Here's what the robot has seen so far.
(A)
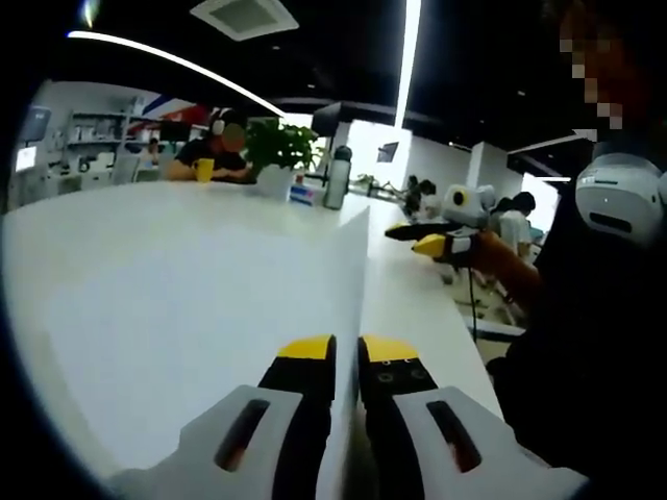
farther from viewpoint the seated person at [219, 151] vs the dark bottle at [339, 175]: the seated person
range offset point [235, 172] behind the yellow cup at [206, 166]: 0.193 m
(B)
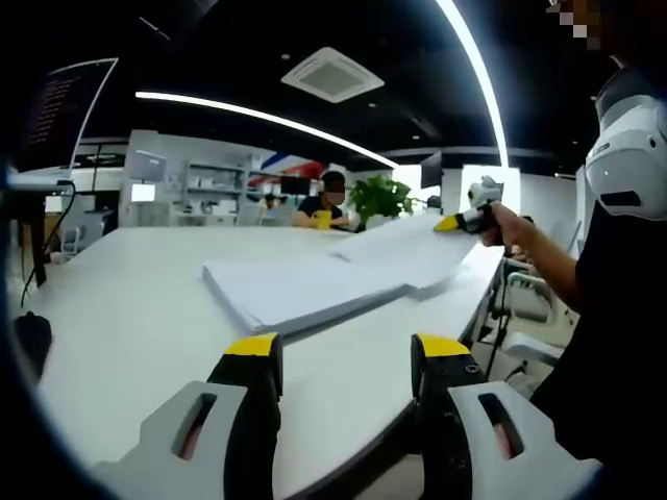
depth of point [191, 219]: 2.246 m
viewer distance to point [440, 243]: 0.412 m
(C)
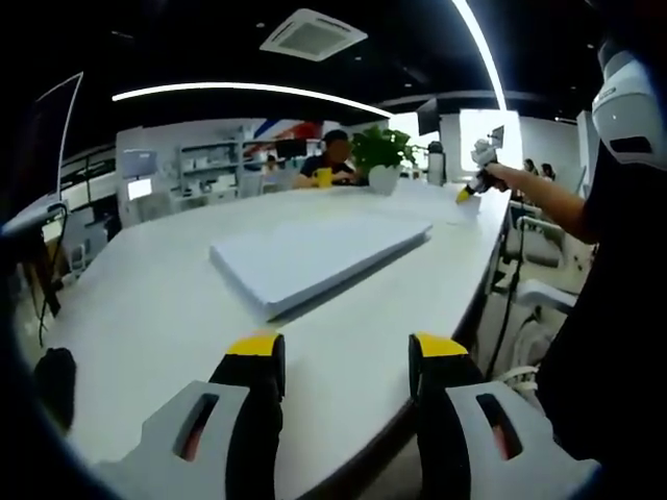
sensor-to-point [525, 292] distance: 0.338 m
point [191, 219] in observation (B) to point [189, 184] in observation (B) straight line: 2.473 m
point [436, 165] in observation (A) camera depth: 4.781 m
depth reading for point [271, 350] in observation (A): 0.129 m
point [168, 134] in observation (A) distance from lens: 2.406 m
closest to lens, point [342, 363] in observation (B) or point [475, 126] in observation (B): point [342, 363] in observation (B)
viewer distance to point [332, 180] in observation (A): 0.775 m
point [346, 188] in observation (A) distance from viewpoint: 0.798 m
